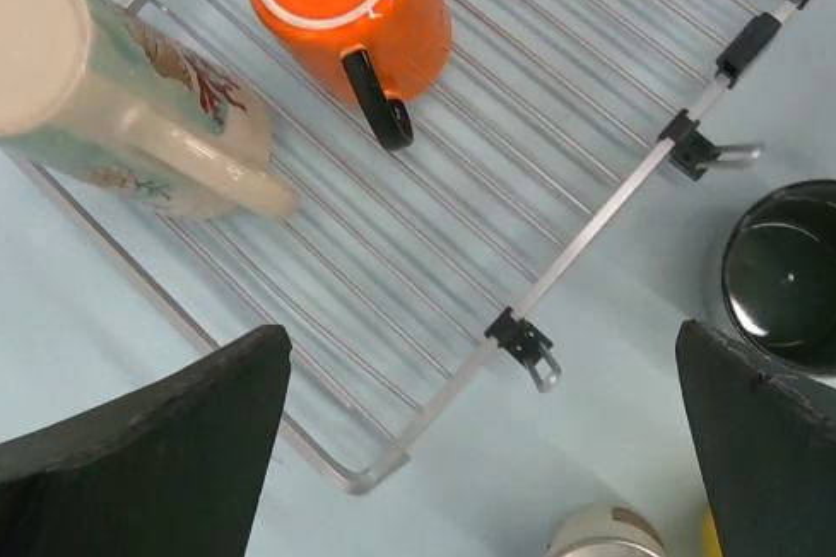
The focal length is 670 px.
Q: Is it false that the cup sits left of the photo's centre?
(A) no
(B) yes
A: (A) no
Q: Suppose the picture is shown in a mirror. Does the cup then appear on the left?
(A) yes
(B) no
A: (B) no
